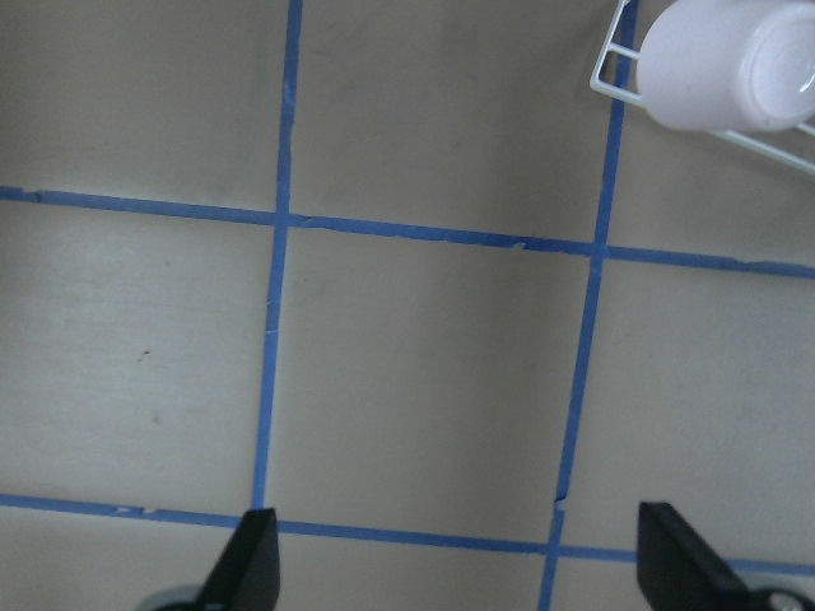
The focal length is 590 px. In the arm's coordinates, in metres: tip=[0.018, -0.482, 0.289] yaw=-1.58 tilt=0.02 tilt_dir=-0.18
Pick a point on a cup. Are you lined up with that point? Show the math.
Cup: pixel (722, 64)
Spot straight below the gripper: (425, 355)
Gap right in the image ≈ 0.141 m
Gap up in the image ≈ 0.165 m
Image right, in the arm's axes = (cos(yaw), sin(yaw)) = (cos(-1.58), sin(-1.58)) = (-0.009, -1.000)
Image up, in the arm's axes = (-sin(yaw), cos(yaw)) = (1.000, -0.009)
Move = gap right × image right + gap up × image up = 0.141 × (-0.009, -1.000) + 0.165 × (1.000, -0.009) = (0.164, -0.142) m
New position = tip + move = (0.018, -0.482) + (0.164, -0.142) = (0.182, -0.624) m
Length of the move = √(0.164² + (-0.142)²) = 0.217 m
Lined up (within 0.02 m)? 0.217 ≥ 0.02, so no
